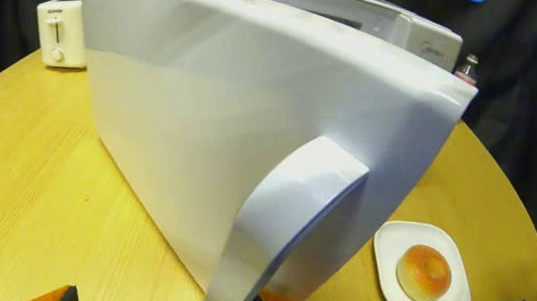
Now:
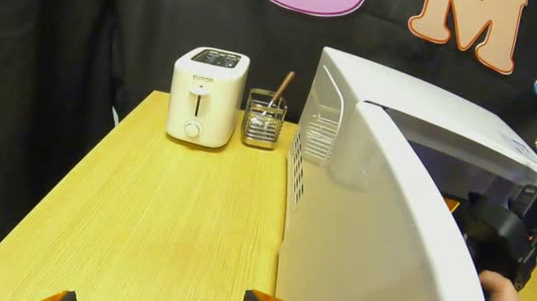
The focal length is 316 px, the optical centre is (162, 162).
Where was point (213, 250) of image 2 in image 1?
[40, 137]
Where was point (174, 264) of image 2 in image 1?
[3, 148]
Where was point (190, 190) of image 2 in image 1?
[43, 101]
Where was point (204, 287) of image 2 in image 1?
[19, 162]
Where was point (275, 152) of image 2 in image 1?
hidden
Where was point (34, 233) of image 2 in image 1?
out of view
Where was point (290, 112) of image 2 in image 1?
hidden
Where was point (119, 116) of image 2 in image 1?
hidden
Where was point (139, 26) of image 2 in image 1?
out of view
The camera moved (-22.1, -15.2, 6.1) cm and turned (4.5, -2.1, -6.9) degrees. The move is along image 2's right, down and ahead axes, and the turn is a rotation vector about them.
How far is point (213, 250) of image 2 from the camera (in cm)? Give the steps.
In image 1: (40, 137)
Lens distortion: too large to triangulate
Depth by eye ≈ 38.2 cm
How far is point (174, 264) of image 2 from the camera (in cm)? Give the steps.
In image 1: (3, 148)
Lens distortion: too large to triangulate
Depth by eye ≈ 35.5 cm
